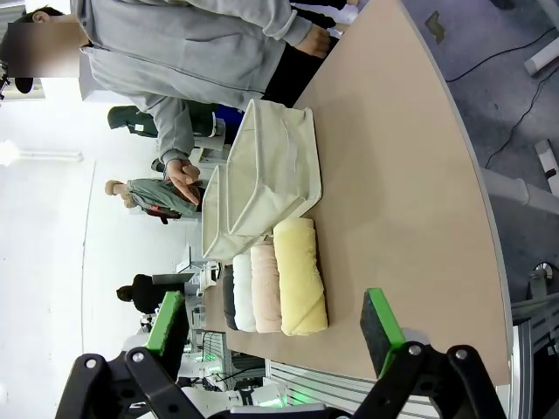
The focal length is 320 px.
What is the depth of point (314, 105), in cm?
64.4
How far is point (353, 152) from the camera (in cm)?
50.7
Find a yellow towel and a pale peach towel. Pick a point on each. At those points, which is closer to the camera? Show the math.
Yellow towel: at (301, 275), depth ~ 54.5 cm
Pale peach towel: at (264, 289), depth ~ 69.7 cm
Depths: 54.5 < 69.7
Closer to the camera: yellow towel
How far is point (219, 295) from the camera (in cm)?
225.5
